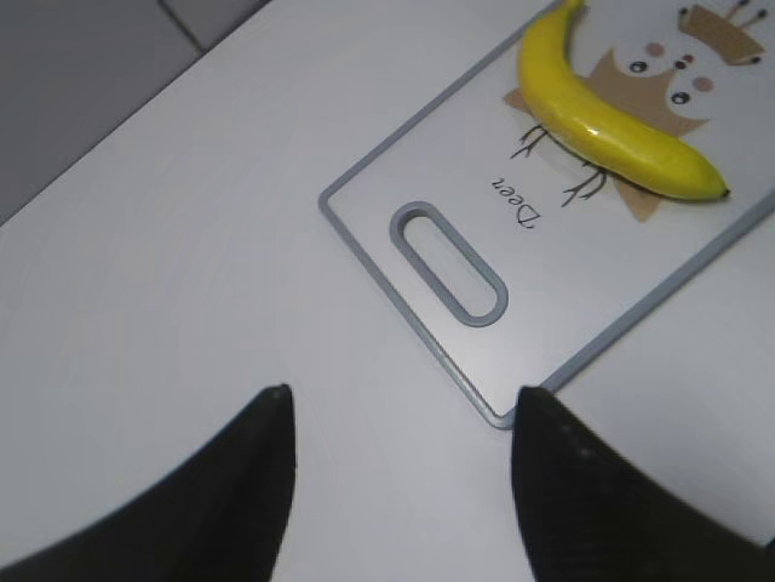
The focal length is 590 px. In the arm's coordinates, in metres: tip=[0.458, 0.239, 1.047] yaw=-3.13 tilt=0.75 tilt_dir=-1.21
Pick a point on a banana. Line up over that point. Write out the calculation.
Banana: at (598, 132)
Going straight down, the gripper lands at: (529, 461)
Offset right in the picture: about 0.060 m
Offset up in the picture: about 0.202 m
Picture right, in the arm's axes = (cos(yaw), sin(yaw)) = (cos(-3.13), sin(-3.13)) = (-1.000, -0.012)
Picture up, in the arm's axes = (-sin(yaw), cos(yaw)) = (0.012, -1.000)
Move = offset right * picture right + offset up * picture up = 0.060 * (-1.000, -0.012) + 0.202 * (0.012, -1.000) = (-0.058, -0.203) m
Target = tip + move = (0.458, 0.239) + (-0.058, -0.203) = (0.400, 0.036) m
Distance to move = sqrt((-0.058)^2 + (-0.203)^2) = 0.211 m
Lined up before moving (within 0.02 m)? 0.211 >= 0.02, so no
